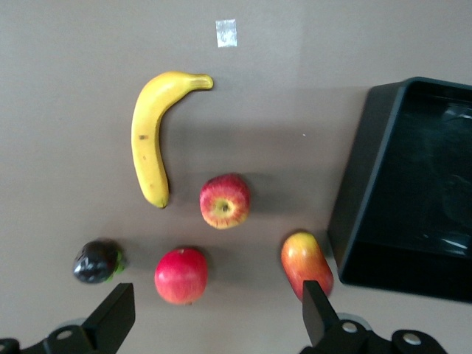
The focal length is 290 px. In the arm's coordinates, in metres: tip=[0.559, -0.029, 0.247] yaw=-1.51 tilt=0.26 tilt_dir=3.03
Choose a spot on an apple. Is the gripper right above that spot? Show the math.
Apple: pixel (225, 195)
Spot straight below the gripper: (238, 164)
Error right in the image ≈ -0.014 m
Error up in the image ≈ -0.024 m
Image right, in the arm's axes = (cos(yaw), sin(yaw)) = (cos(-1.51), sin(-1.51)) = (0.061, -0.998)
Image up, in the arm's axes = (-sin(yaw), cos(yaw)) = (0.998, 0.061)
Move = error right × image right + error up × image up = -0.014 × (0.061, -0.998) + (-0.024) × (0.998, 0.061) = (-0.025, 0.013) m
Goal = tip + move = (0.559, -0.029) + (-0.025, 0.013) = (0.534, -0.016) m
Distance to move = √((-0.025)² + 0.013²) = 0.028 m
Lined up (within 0.02 m)? 0.028 ≥ 0.02, so no
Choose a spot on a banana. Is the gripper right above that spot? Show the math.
Banana: pixel (167, 88)
Spot straight below the gripper: (238, 164)
Error right in the image ≈ -0.083 m
Error up in the image ≈ 0.103 m
Image right, in the arm's axes = (cos(yaw), sin(yaw)) = (cos(-1.51), sin(-1.51)) = (0.061, -0.998)
Image up, in the arm's axes = (-sin(yaw), cos(yaw)) = (0.998, 0.061)
Move = error right × image right + error up × image up = -0.083 × (0.061, -0.998) + 0.103 × (0.998, 0.061) = (0.098, 0.089) m
Goal = tip + move = (0.559, -0.029) + (0.098, 0.089) = (0.657, 0.060) m
Distance to move = √(0.098² + 0.089²) = 0.132 m
Lined up (within 0.02 m)? 0.132 ≥ 0.02, so no
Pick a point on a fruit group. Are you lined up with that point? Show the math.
Fruit group: pixel (302, 257)
Spot straight below the gripper: (238, 164)
Error right in the image ≈ 0.088 m
Error up in the image ≈ -0.120 m
Image right, in the arm's axes = (cos(yaw), sin(yaw)) = (cos(-1.51), sin(-1.51)) = (0.061, -0.998)
Image up, in the arm's axes = (-sin(yaw), cos(yaw)) = (0.998, 0.061)
Move = error right × image right + error up × image up = 0.088 × (0.061, -0.998) + (-0.120) × (0.998, 0.061) = (-0.114, -0.095) m
Goal = tip + move = (0.559, -0.029) + (-0.114, -0.095) = (0.445, -0.124) m
Distance to move = √((-0.114)² + (-0.095)²) = 0.148 m
Lined up (within 0.02 m)? 0.148 ≥ 0.02, so no
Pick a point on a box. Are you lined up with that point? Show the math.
Box: pixel (400, 226)
Spot straight below the gripper: (238, 164)
Error right in the image ≈ 0.241 m
Error up in the image ≈ -0.099 m
Image right, in the arm's axes = (cos(yaw), sin(yaw)) = (cos(-1.51), sin(-1.51)) = (0.061, -0.998)
Image up, in the arm's axes = (-sin(yaw), cos(yaw)) = (0.998, 0.061)
Move = error right × image right + error up × image up = 0.241 × (0.061, -0.998) + (-0.099) × (0.998, 0.061) = (-0.084, -0.247) m
Goal = tip + move = (0.559, -0.029) + (-0.084, -0.247) = (0.475, -0.276) m
Distance to move = √((-0.084)² + (-0.247)²) = 0.261 m
Lined up (within 0.02 m)? 0.261 ≥ 0.02, so no
